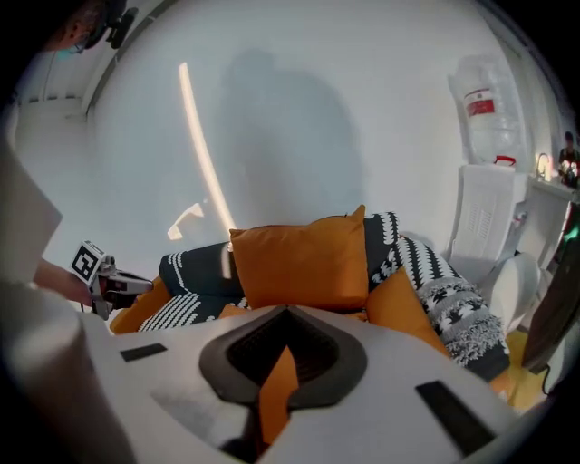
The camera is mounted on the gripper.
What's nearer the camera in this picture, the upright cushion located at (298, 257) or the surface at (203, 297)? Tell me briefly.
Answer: Looks like the upright cushion located at (298, 257).
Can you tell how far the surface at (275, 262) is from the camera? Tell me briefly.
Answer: Looks like 0.448 meters.
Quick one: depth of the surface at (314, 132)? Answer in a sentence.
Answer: I'd estimate 0.438 meters.
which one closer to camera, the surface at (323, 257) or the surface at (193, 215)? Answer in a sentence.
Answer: That would be the surface at (323, 257).
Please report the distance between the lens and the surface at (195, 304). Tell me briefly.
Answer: Estimated at 0.705 meters.
